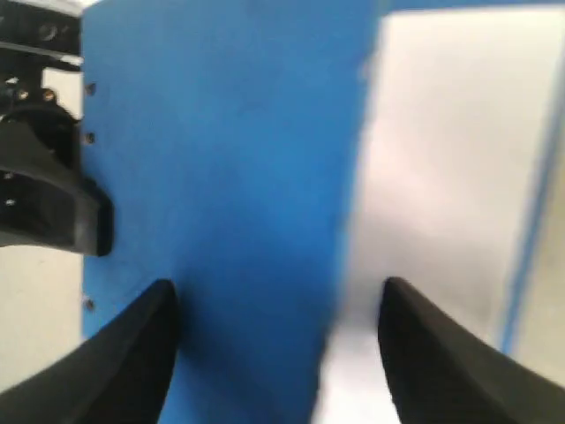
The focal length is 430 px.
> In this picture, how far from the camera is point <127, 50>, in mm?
137 millimetres
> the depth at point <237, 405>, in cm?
10.5 centimetres
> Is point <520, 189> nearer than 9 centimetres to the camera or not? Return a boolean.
false
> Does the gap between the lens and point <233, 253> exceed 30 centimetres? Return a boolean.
false
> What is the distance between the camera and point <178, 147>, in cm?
12.1 centimetres
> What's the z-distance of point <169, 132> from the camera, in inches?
4.8 inches
